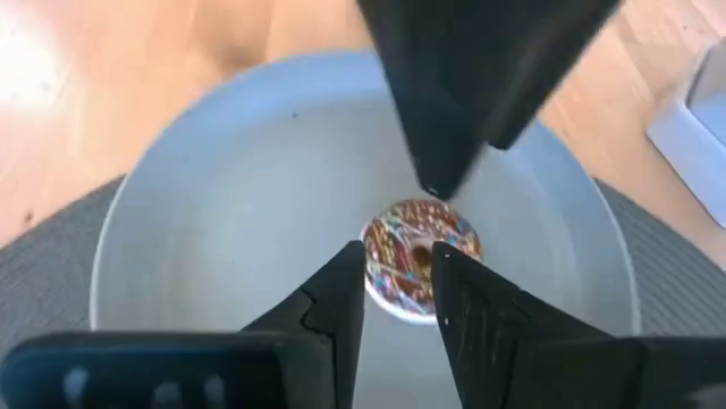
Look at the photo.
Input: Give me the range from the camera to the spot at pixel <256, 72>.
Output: 6.7 inches or so.
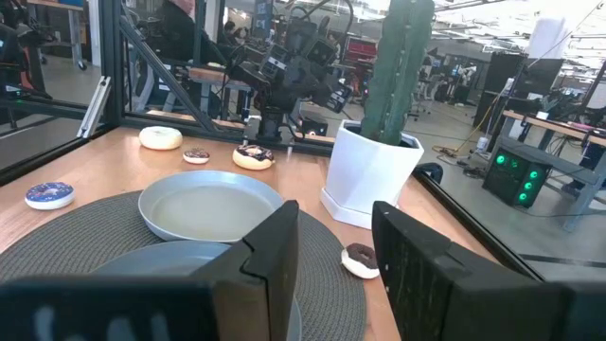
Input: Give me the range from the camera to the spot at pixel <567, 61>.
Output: 121.8 inches or so.
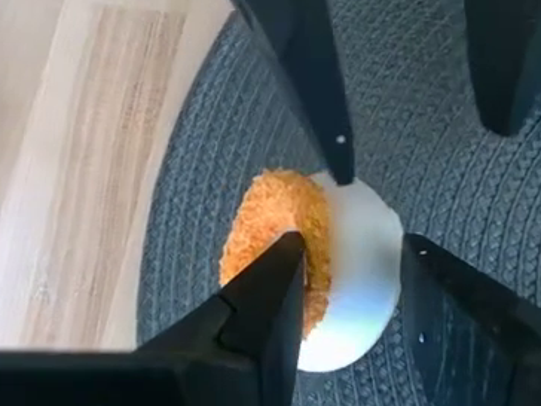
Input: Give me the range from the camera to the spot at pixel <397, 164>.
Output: 5.6 inches or so.
